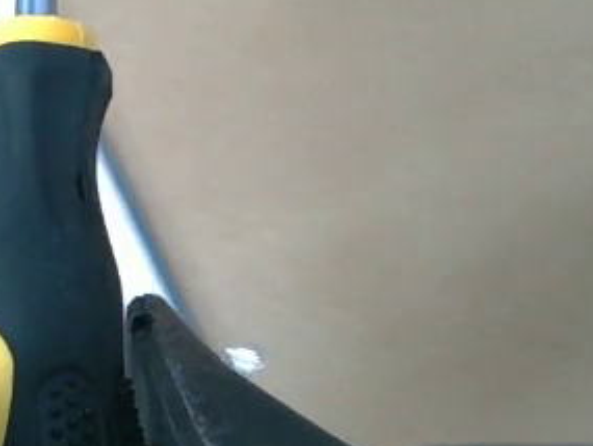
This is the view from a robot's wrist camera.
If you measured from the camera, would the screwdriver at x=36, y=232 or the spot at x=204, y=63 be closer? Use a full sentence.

Of the screwdriver at x=36, y=232 and the spot at x=204, y=63, nearest the camera position is the screwdriver at x=36, y=232.

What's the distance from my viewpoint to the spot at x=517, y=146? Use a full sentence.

The distance between the lens and the spot at x=517, y=146 is 28.3 cm.

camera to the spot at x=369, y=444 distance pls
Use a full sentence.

The camera is separated from the spot at x=369, y=444 by 29.0 cm.

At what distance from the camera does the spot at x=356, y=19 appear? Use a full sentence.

The photo places the spot at x=356, y=19 at a depth of 29.2 cm.

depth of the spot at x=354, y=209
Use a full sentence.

The photo places the spot at x=354, y=209 at a depth of 29.2 cm.

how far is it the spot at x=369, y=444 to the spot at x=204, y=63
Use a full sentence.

As the crow flies, the spot at x=369, y=444 to the spot at x=204, y=63 is 13.1 cm.

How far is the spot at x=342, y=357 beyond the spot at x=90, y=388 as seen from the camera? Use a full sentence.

The additional distance from the camera to the spot at x=342, y=357, beyond the spot at x=90, y=388, is 19.0 cm.

